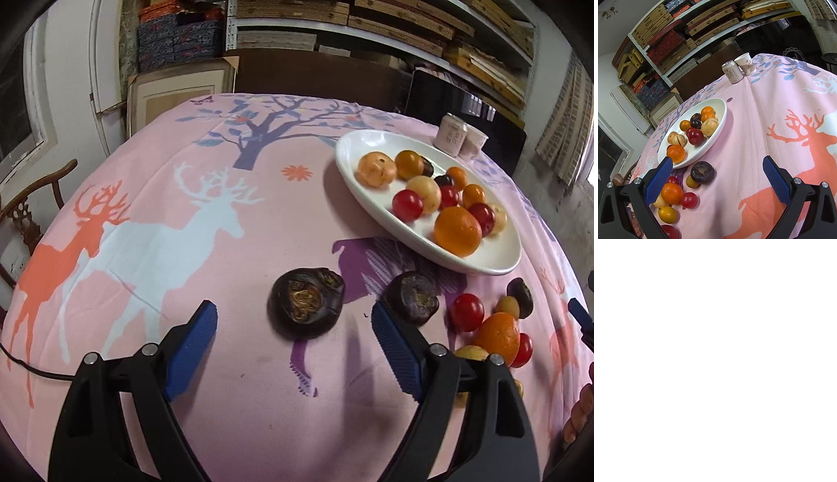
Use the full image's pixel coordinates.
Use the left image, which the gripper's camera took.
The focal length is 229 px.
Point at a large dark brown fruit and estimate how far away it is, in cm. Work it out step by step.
Position in the image: (306, 308)
Opposite edges: (268, 299), (342, 305)
Apparent span = √((342 - 268)² + (305 - 299)²) = 74 px
Physical span ≈ 4.2 cm
Depth = focal length · physical span / apparent span = 229 · 4.2 / 74 = 13.0 cm
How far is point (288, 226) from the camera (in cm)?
18.9
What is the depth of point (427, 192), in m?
0.187
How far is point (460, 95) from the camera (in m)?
0.754
